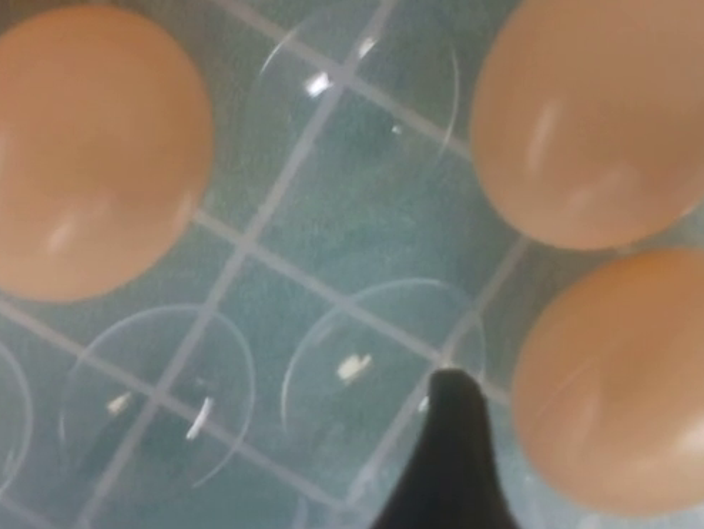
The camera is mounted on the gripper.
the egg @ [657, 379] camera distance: 14 centimeters
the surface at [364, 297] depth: 18 centimeters
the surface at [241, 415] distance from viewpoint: 19 centimeters
